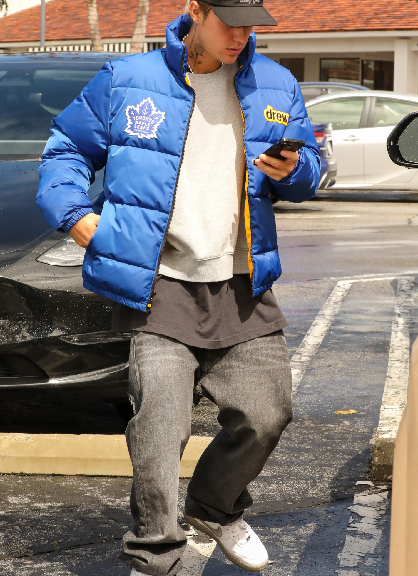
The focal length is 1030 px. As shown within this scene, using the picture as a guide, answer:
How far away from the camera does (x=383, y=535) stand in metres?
3.62

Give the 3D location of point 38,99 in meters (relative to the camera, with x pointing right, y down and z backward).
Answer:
(-0.92, -1.01, -5.54)

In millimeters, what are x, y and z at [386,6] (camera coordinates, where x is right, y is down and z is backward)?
(5430, -8638, -31725)

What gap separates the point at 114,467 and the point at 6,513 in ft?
1.73

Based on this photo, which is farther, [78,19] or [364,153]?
[78,19]

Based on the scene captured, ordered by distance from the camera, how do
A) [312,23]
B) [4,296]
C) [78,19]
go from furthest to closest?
[78,19] → [312,23] → [4,296]

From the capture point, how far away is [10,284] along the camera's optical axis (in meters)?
4.16

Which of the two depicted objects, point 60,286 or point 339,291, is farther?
point 339,291

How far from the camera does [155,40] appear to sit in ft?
111

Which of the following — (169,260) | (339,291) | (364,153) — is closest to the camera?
(169,260)

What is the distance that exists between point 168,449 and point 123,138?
909mm

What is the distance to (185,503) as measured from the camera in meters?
3.65

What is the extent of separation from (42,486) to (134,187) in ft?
5.36

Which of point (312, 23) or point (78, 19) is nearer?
point (312, 23)

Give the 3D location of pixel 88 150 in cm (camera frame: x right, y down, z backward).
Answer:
(-36, -42, -313)

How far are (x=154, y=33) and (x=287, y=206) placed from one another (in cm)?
2049

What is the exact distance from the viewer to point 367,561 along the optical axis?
3.40 meters

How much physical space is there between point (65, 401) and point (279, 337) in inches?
97.0

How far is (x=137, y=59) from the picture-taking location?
3.07m

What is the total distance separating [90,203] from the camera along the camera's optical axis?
3.04 m

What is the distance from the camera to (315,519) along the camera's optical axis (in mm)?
3785

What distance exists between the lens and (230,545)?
10.8ft

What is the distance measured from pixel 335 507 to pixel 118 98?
1.80 meters
